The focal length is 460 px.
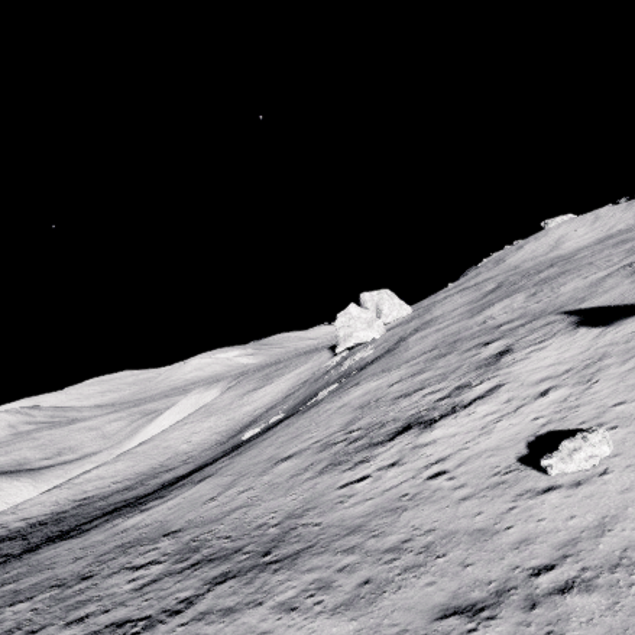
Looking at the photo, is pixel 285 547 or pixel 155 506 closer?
pixel 285 547

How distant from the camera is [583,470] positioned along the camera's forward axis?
469 inches

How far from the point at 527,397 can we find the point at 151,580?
16.0 metres

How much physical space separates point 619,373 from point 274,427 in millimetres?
25149

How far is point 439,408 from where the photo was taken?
68.8 ft

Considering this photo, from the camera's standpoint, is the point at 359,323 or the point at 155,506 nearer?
the point at 155,506

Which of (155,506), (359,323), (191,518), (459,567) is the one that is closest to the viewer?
(459,567)

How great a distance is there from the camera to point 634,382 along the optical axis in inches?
604

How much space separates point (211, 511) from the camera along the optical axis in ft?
70.4

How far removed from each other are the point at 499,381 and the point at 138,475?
158ft

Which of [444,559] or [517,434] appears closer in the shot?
[444,559]

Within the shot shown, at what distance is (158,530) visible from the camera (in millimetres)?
22451

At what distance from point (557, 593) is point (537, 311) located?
24.8 metres

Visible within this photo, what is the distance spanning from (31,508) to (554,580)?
2453 inches

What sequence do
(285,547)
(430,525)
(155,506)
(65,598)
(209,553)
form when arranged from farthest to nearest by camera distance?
(155,506), (65,598), (209,553), (285,547), (430,525)

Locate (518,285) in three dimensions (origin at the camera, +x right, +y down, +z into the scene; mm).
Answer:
(19579, -2825, 45674)

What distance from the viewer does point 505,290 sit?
47.6m

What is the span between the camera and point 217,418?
221 feet

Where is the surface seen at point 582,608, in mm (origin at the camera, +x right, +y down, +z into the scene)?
(4720, 5219, 7895)

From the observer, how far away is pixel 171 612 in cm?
1350

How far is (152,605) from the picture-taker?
14479mm

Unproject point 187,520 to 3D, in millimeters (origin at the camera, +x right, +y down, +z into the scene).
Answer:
(-6405, 10049, 21947)

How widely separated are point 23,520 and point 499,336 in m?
52.5
